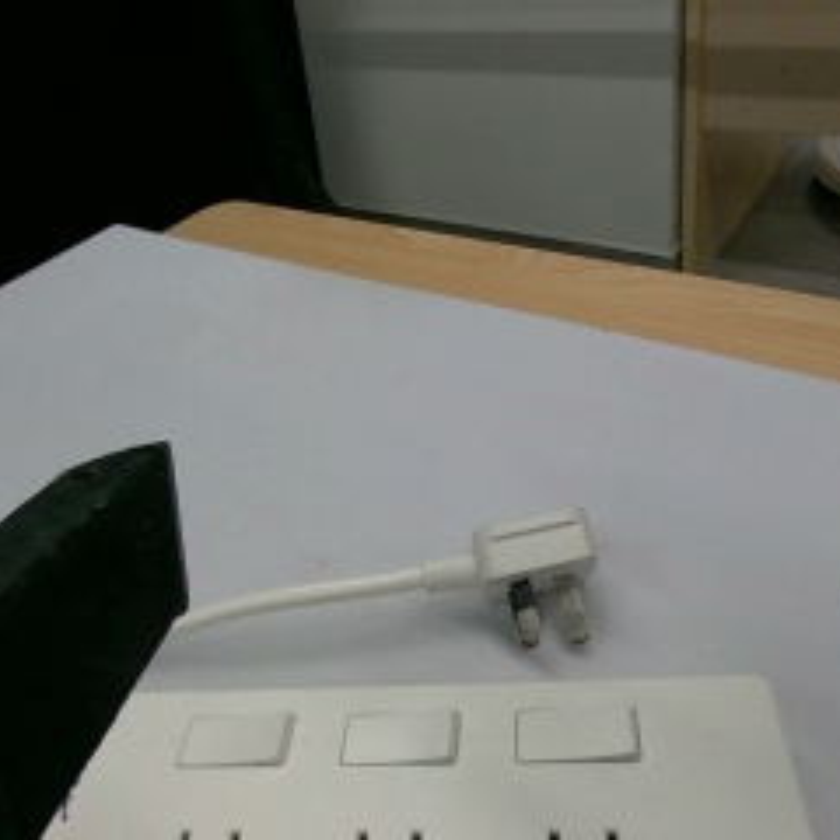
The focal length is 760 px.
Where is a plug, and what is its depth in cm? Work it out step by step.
Position in the image: (533, 551)
Endpoints: (484, 591), (591, 573)
Size in pixels = sqrt((591 - 484)^2 + (591 - 573)^2) = 109 px
Physical size: about 3.4 cm
Distance from the camera = focal length * physical size / size in pixels = 760 * 3.4 / 109 = 23.7 cm
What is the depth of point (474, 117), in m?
1.576
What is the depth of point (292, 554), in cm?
28.1
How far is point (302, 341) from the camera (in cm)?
39.9
